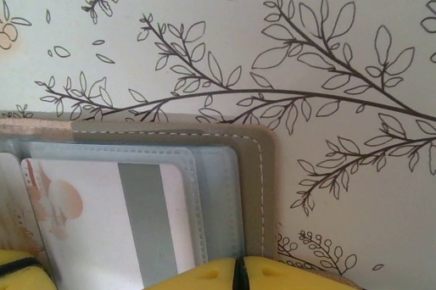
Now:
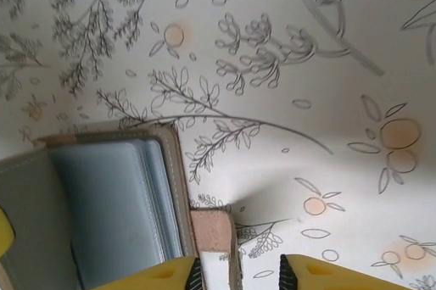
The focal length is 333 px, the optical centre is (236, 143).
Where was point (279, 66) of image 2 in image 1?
out of view
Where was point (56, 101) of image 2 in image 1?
[52, 21]
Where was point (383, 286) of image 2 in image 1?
on the gripper
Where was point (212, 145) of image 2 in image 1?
[359, 156]
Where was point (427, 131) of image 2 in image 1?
out of view
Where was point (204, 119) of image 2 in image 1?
[360, 107]
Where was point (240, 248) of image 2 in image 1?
out of view
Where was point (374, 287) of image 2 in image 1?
on the gripper
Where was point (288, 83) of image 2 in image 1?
out of view
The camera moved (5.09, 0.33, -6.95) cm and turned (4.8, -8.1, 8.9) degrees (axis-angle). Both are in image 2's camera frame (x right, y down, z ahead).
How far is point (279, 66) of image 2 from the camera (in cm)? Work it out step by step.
In image 1: out of view, so can't triangulate
Depth by eye ≈ 12.3 cm
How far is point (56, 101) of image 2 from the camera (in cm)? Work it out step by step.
In image 1: (52, 21)
Lens distortion: small
With the camera's turn undone = (52, 21) rotated by (-4.8, 8.1, -8.9) degrees = (100, 82)
Parallax in x = 100 − 56 = 44 px
Pixels from centre = 100 − 236 = -136 px
Depth = (focal length × move right − pixels from centre × move ahead) ÷ parallax = (333 × 5.09 − (-136) × (-6.95)) ÷ 44 = (1694.97 − 945.2) ÷ 44 = 749.77 ÷ 44 = 17.0 cm
